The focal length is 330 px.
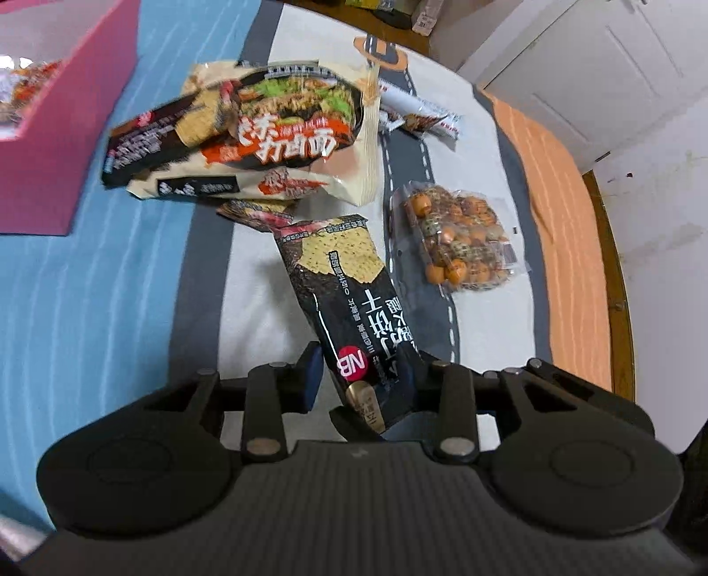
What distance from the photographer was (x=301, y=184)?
0.634 ft

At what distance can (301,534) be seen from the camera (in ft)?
0.132

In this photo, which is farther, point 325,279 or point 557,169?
point 557,169

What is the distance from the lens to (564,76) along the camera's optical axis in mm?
900

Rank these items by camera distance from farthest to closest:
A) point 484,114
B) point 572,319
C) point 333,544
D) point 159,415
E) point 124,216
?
point 484,114
point 572,319
point 124,216
point 159,415
point 333,544

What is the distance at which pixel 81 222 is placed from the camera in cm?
16.7

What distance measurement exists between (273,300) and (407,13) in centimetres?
165.5

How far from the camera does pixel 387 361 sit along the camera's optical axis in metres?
0.158

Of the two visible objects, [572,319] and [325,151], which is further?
[572,319]

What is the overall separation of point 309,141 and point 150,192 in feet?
0.381

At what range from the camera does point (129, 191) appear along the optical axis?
0.183 meters

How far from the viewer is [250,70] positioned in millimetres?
208

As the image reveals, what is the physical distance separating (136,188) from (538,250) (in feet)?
1.274

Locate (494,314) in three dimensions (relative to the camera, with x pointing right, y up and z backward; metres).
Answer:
(0.121, -0.035, -0.273)

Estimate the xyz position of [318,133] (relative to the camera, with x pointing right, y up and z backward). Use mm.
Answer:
(-24, 86, -189)

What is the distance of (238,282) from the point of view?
20.3cm

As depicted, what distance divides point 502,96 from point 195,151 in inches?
50.11

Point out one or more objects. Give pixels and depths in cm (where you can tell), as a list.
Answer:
- large noodle bag (265, 132): 19.1 cm
- road-print mat (416, 160): 30.9 cm
- long black cracker packet (354, 305): 16.1 cm
- pink box (48, 146)
- silver stick packet (421, 115): 28.8 cm
